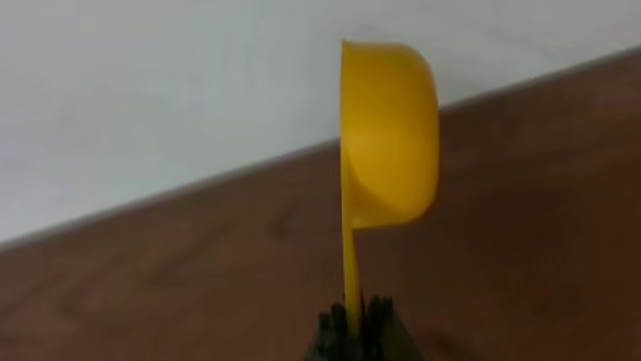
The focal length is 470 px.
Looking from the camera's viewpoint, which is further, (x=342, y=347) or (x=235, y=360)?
(x=235, y=360)

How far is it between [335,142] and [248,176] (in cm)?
11.1

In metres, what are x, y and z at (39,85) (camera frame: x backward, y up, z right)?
(-0.414, 0.082, -0.243)

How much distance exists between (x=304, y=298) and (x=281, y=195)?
126 mm

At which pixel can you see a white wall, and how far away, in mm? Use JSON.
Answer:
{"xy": [179, 56], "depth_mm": 419}

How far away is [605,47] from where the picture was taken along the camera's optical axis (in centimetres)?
51.8

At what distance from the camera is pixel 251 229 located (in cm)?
51.5

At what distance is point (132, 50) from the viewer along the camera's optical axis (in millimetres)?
405

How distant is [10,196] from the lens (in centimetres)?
51.2

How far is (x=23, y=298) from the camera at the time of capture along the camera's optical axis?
526 millimetres

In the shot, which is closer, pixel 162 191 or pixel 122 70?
pixel 122 70

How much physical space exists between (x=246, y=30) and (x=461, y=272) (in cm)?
29.9

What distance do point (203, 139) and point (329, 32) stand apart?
0.18m

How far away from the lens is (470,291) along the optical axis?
0.43m

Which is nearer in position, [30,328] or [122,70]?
[122,70]

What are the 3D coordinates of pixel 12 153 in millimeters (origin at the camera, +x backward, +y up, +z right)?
(-466, 26, -300)

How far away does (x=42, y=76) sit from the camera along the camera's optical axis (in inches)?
16.02

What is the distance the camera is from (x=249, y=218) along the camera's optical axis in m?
0.52
